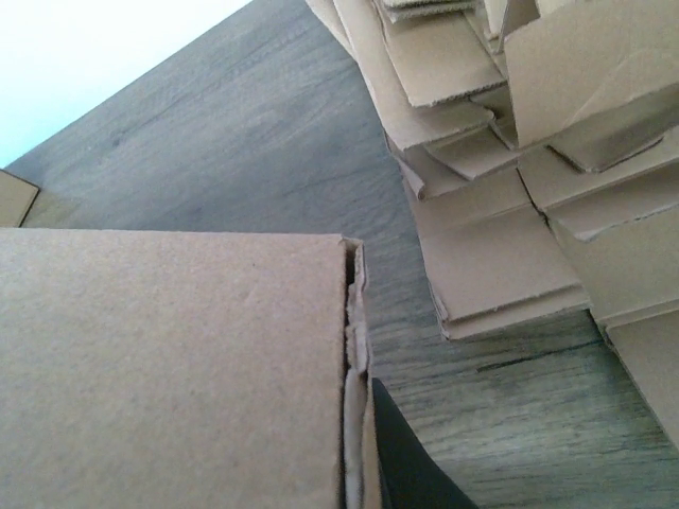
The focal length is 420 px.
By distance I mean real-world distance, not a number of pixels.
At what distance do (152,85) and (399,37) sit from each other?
0.34 meters

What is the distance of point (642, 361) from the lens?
0.479ft

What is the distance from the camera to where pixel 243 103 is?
358mm

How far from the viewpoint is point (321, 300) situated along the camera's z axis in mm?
61

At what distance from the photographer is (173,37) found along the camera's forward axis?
481 millimetres

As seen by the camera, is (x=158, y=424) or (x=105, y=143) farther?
(x=105, y=143)

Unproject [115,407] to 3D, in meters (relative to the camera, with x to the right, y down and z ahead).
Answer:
(-0.028, 0.019, 0.051)

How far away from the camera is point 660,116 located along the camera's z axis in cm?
16.4

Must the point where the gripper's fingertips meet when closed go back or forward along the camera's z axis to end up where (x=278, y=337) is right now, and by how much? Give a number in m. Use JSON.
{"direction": "back", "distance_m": 0.039}

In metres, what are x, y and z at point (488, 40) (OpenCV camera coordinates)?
(0.075, -0.106, 0.203)

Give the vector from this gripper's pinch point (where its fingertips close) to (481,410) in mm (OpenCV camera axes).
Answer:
(61, 34, 85)

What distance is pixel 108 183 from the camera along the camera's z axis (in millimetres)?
420

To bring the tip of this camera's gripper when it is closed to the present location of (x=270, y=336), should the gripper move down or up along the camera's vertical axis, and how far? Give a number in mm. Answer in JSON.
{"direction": "up", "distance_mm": 23}

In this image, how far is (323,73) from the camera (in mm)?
321

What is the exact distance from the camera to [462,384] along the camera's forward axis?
0.19 meters

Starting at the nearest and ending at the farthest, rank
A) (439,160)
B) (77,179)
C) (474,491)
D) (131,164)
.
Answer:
(474,491) → (439,160) → (131,164) → (77,179)

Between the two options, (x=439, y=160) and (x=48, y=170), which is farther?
(x=48, y=170)

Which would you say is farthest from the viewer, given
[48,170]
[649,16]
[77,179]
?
[48,170]

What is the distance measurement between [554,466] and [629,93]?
14.9 cm

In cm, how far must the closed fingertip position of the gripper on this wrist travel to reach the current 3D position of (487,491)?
11.3

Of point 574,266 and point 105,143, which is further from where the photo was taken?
point 105,143

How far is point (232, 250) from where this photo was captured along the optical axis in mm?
68

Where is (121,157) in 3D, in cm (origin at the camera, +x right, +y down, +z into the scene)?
(-22.5, -10.1, 42.8)

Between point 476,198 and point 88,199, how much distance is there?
1.298 ft

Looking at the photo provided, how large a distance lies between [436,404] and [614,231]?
4.15 inches

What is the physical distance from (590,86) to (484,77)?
5.7 cm

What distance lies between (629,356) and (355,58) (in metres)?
0.21
